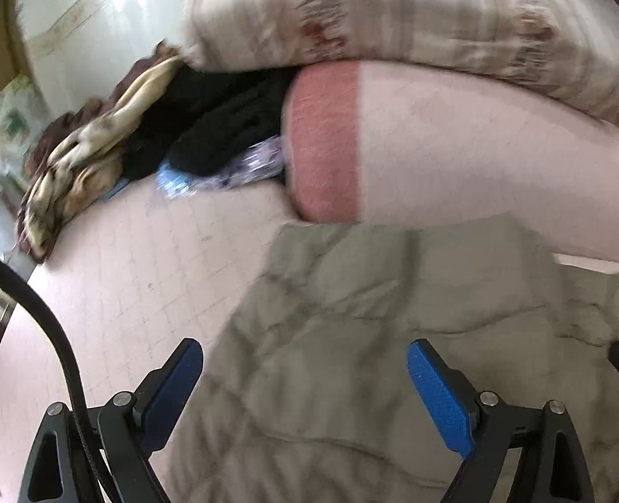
Check whether the distance from the camera to the pink sofa seat located at (x=143, y=262) exceeds 0.2 meters.
Yep.
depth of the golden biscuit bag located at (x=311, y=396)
Can't see any golden biscuit bag.
I'd like the distance from the camera to the spot at pixel (x=247, y=314).
0.213 meters.
